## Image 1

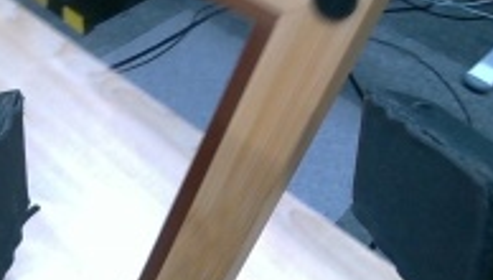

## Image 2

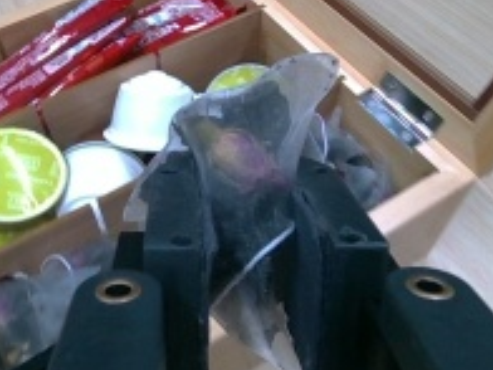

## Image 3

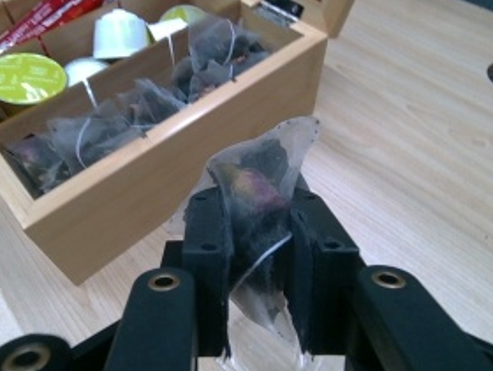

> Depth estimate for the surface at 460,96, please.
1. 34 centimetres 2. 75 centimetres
1.
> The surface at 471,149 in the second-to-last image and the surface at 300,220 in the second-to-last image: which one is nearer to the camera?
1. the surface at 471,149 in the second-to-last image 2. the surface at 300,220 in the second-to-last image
2.
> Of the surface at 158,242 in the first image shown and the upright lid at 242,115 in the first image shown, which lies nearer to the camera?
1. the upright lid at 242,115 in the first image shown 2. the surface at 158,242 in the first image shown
1.
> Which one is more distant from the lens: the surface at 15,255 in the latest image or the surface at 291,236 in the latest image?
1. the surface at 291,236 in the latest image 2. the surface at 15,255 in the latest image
2.
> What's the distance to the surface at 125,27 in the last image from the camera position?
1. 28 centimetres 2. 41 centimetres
1.
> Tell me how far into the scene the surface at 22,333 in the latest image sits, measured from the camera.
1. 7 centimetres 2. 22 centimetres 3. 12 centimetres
2.
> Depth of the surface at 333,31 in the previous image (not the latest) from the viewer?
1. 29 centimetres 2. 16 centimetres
1.
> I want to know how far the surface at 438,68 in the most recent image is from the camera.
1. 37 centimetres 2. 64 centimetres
1.
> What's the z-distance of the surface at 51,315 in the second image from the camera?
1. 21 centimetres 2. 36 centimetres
1.
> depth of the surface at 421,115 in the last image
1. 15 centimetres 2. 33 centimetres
2.
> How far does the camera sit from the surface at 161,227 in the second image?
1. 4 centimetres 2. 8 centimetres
2.
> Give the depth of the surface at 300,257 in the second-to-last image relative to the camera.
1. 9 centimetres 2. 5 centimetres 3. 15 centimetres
1.
